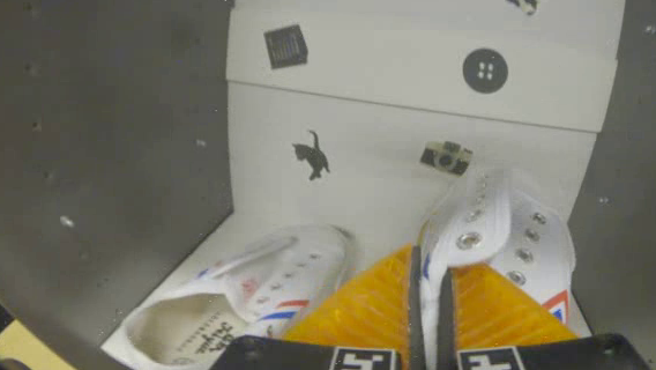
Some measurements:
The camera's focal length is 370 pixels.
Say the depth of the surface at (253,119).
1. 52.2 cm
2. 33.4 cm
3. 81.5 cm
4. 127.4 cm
2
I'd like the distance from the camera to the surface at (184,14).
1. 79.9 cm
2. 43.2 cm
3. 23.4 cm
3
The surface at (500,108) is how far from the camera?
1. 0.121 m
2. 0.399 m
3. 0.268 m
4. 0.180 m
3
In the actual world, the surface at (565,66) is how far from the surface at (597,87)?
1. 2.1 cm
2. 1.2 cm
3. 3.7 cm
3
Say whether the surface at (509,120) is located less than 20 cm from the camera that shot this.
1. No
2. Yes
1
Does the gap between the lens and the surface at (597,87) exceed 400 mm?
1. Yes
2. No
2
